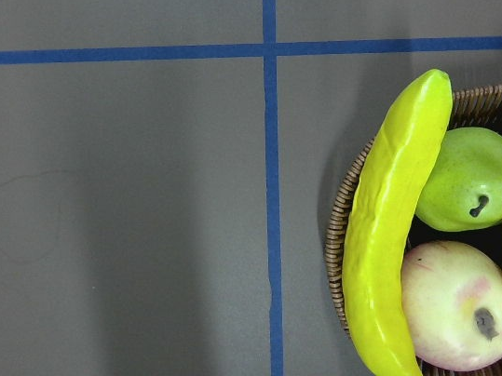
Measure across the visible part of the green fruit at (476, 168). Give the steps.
Physical span ≈ 6.9 cm
Edges: (455, 231), (489, 130)
Span in the image = √((489 − 455)² + (231 − 130)²) = 107 px
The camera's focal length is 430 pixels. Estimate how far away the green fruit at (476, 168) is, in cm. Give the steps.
Depth = focal length × physical span ÷ span in the image = 430 × 6.9 ÷ 107 = 27.7 cm
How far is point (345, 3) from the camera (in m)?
0.333
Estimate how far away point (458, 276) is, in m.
0.263
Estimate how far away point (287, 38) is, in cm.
33.5
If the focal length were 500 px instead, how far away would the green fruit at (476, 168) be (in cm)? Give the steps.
Depth = focal length × physical span ÷ span in the image = 500 × 6.9 ÷ 107 = 32.2 cm
